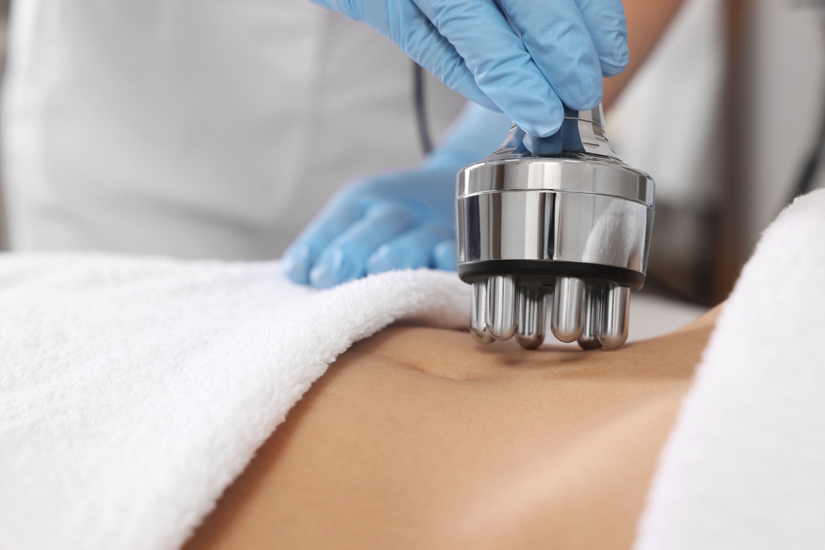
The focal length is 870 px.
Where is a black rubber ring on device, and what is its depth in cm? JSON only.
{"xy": [550, 271], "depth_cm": 26.8}
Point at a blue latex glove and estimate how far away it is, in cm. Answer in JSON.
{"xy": [394, 213], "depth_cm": 48.2}
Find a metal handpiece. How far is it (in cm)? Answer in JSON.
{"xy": [554, 236], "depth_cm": 26.5}
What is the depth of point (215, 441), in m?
0.23
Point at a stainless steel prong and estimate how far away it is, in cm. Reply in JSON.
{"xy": [568, 308], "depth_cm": 27.0}
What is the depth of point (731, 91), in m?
0.70
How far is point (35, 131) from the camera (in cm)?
69.2
